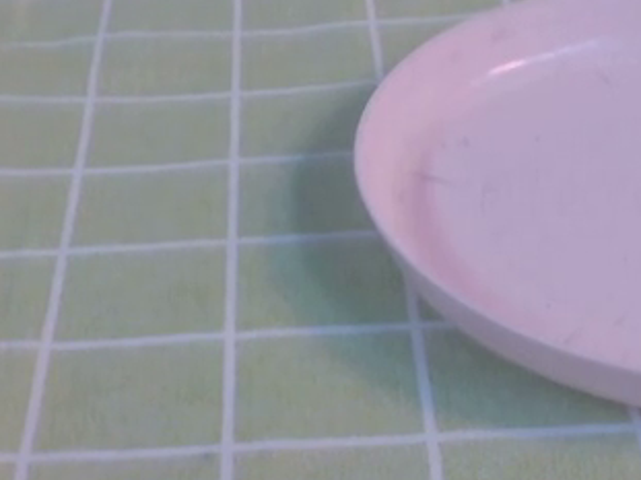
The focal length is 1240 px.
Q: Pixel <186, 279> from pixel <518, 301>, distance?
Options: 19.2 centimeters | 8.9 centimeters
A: 8.9 centimeters
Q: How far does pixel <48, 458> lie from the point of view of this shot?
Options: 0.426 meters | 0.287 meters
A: 0.287 meters
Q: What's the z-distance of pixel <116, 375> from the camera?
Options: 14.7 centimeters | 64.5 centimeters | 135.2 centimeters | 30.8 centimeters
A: 30.8 centimeters
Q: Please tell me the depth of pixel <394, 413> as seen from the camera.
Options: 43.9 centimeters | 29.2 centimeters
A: 29.2 centimeters
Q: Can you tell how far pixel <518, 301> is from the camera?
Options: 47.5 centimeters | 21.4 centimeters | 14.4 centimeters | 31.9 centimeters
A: 31.9 centimeters
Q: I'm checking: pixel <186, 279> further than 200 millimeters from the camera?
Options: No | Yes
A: Yes
